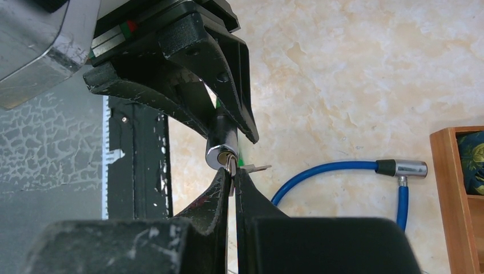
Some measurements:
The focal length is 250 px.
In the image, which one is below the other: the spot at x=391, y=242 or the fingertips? the spot at x=391, y=242
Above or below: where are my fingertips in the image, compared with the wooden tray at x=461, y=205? above
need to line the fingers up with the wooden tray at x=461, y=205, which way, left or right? right
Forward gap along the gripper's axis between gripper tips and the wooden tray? 4.6 cm
